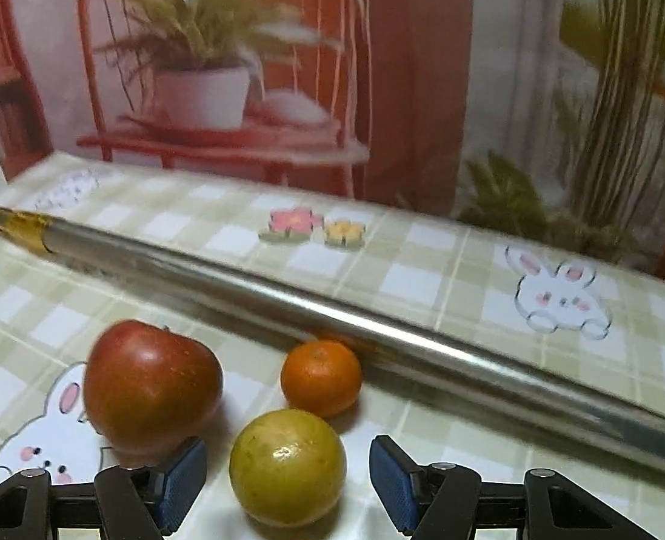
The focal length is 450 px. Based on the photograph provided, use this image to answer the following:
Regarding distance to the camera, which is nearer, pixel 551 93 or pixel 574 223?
pixel 551 93

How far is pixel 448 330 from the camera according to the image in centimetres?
25.7

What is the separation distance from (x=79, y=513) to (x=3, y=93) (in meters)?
0.835

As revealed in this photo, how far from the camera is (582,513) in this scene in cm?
6.9

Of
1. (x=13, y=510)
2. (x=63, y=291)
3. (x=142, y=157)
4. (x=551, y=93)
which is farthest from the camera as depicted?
(x=142, y=157)

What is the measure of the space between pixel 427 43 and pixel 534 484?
466 mm

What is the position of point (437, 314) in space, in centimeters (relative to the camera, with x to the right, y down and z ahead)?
(6.3, 2.6, 26.7)

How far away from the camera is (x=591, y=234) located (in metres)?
0.490

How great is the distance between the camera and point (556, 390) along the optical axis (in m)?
0.187

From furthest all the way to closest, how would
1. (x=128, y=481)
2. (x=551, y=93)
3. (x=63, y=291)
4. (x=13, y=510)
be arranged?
(x=551, y=93), (x=63, y=291), (x=128, y=481), (x=13, y=510)

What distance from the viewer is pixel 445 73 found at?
0.457m

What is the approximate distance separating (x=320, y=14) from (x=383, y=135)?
0.536 ft

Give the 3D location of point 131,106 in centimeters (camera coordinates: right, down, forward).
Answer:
(-28.5, -25.1, 59.1)

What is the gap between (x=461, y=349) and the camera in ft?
0.679

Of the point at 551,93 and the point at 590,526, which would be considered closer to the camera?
the point at 590,526

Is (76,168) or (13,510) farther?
(76,168)

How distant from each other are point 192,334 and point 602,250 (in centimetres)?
48.4

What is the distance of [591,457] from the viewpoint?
0.605ft

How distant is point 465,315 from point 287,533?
0.164 meters

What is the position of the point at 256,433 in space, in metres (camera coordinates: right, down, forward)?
(-0.029, 0.062, 0.163)

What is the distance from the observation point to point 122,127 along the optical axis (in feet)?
2.036

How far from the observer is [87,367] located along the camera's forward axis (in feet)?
0.587

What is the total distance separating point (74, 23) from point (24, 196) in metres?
0.295
